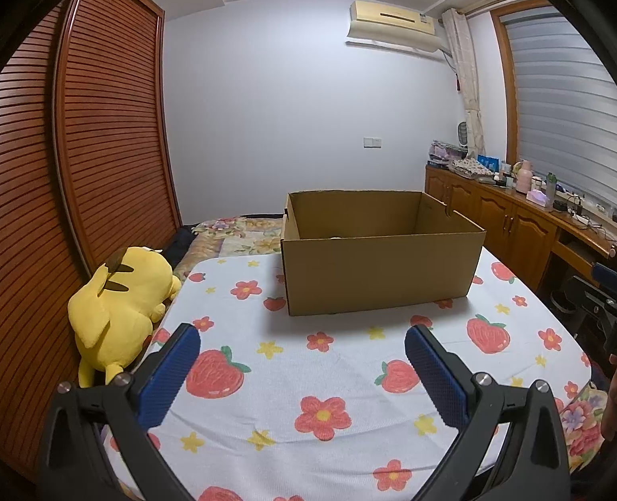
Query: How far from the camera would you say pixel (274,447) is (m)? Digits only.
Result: 0.172
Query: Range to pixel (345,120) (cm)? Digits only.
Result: 191.7
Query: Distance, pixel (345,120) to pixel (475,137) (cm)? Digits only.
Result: 117.8
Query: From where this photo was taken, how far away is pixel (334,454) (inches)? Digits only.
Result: 6.5
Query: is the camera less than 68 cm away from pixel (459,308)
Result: yes
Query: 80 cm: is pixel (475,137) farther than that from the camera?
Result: yes
